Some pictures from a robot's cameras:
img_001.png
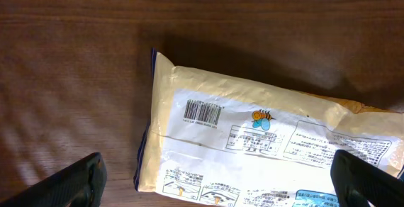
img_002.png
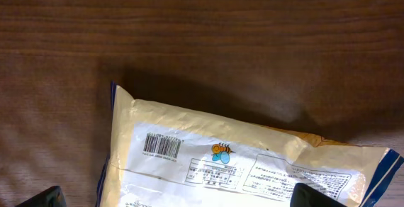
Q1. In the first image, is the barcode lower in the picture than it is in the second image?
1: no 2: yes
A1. 1

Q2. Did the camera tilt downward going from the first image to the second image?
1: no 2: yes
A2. 1

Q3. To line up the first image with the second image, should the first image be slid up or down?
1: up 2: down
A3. 2

